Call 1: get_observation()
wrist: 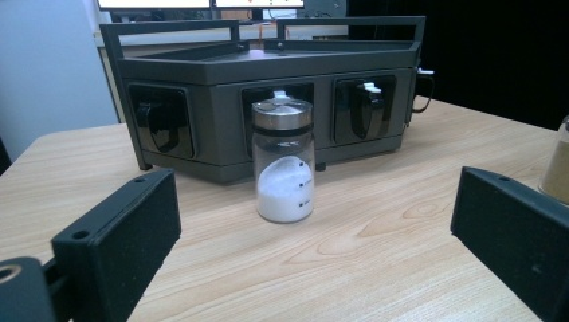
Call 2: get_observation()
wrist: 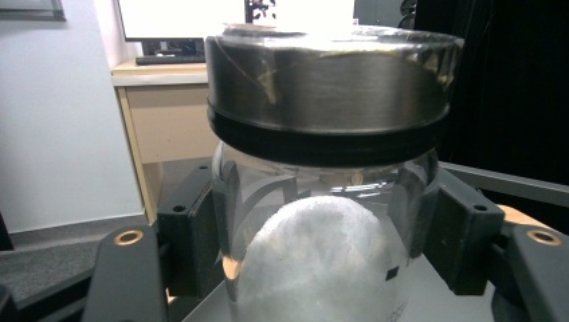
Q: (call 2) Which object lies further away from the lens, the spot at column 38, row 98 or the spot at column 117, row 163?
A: the spot at column 117, row 163
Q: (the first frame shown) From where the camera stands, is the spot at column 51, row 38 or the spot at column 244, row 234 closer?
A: the spot at column 244, row 234
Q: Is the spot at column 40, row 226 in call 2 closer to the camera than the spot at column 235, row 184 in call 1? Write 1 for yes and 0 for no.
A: 0
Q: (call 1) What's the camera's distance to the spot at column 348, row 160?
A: ~35.6 cm
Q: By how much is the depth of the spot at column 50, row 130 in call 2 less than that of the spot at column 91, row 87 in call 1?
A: 23.5 cm
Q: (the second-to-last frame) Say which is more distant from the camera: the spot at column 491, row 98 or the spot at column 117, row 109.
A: the spot at column 117, row 109
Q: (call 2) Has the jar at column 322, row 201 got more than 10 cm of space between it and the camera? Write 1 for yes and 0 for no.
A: 0
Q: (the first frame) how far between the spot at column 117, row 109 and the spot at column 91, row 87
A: ~14.0 cm
